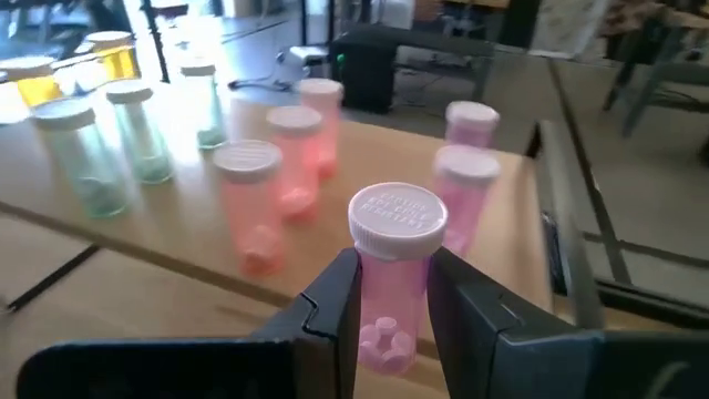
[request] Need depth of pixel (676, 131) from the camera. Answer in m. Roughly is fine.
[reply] 3.0m
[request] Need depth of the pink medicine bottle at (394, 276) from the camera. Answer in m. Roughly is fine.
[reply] 0.1m
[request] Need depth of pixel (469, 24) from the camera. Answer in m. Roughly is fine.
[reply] 3.5m
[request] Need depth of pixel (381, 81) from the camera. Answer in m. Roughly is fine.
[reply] 2.7m
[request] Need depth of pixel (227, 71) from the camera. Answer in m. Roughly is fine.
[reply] 3.3m
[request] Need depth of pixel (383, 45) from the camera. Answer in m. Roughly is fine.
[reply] 2.5m
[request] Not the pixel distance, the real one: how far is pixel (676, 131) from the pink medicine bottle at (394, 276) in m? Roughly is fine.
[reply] 4.0m
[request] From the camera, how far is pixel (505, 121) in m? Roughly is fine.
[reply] 2.9m
